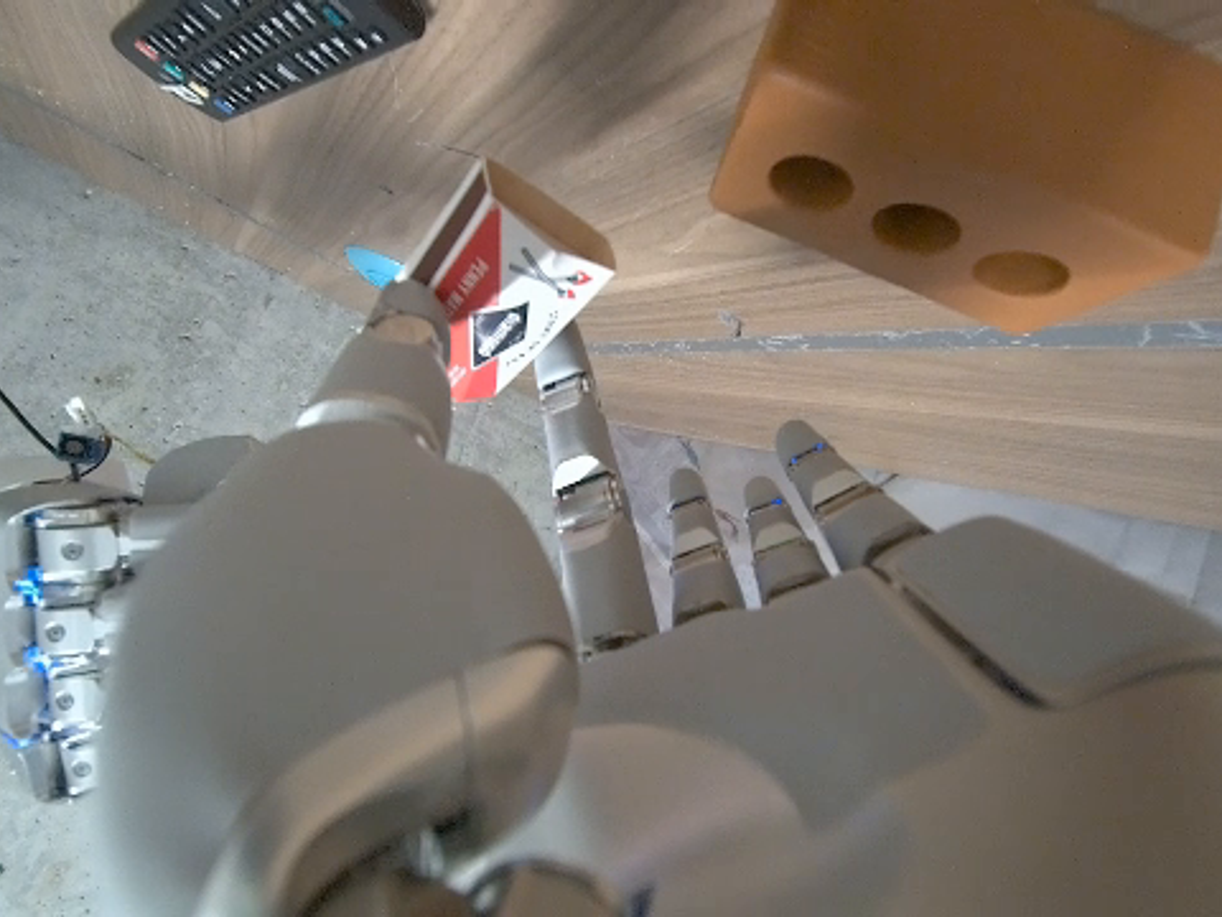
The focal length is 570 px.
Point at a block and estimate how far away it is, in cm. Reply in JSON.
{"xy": [986, 141], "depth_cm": 11.5}
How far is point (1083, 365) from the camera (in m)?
0.24
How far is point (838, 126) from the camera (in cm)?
11.8
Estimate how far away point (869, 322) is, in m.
0.28
